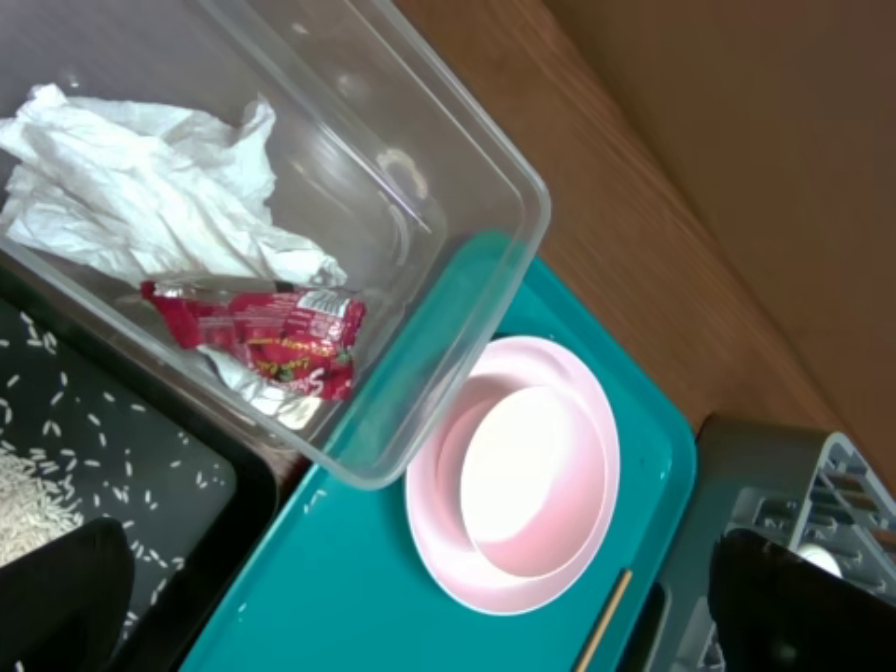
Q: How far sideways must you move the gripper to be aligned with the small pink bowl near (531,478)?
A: For the small pink bowl near (531,478): 3.0 in to the right.
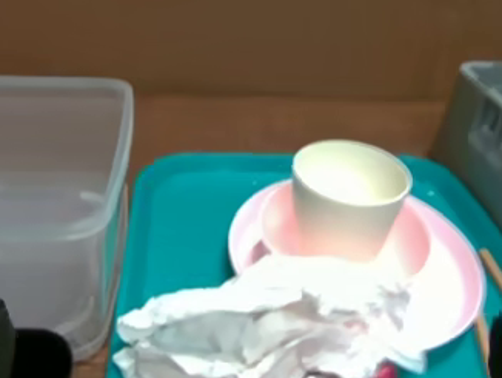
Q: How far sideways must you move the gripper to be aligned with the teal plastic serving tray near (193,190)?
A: For the teal plastic serving tray near (193,190): 2.2 in to the left.
